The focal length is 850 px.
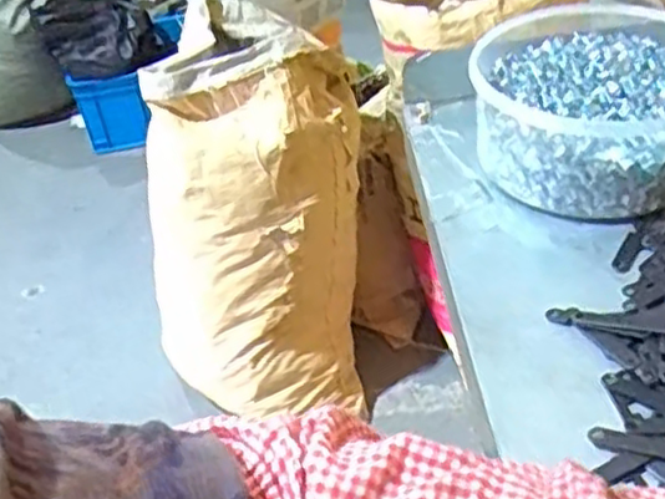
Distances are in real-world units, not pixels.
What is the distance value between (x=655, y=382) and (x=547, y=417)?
0.053 meters

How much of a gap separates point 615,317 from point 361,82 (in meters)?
1.193

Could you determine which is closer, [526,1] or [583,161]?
[583,161]

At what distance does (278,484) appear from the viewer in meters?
0.277

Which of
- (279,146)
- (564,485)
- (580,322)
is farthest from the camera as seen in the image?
(279,146)

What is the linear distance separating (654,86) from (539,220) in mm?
107

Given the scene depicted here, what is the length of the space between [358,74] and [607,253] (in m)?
1.155

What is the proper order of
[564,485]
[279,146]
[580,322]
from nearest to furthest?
[564,485] < [580,322] < [279,146]

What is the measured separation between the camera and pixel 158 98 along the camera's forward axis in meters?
1.208

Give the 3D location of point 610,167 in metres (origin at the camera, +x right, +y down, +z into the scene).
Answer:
(0.155, -0.046, 0.473)

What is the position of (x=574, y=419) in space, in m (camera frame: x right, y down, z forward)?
(0.107, 0.076, 0.378)

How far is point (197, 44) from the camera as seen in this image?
1.449 m

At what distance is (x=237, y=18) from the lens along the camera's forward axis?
1462mm

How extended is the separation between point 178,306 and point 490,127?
89.9 centimetres

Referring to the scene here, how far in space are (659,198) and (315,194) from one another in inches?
31.18

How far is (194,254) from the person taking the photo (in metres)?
1.248

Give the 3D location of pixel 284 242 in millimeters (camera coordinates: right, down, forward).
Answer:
(-71, -11, 1262)

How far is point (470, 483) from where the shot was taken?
0.271m

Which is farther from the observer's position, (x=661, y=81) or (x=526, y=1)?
(x=526, y=1)

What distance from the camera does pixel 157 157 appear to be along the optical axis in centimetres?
125.5

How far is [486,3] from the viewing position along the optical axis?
1.245 metres

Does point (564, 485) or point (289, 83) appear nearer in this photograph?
point (564, 485)

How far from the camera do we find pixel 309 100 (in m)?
1.266
